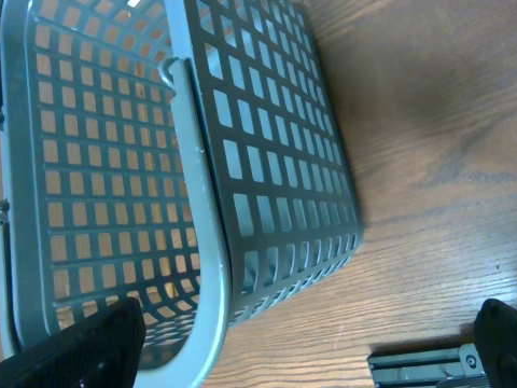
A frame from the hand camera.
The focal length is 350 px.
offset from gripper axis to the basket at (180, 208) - 153 mm left, 130 mm down
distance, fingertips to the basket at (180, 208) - 364 mm
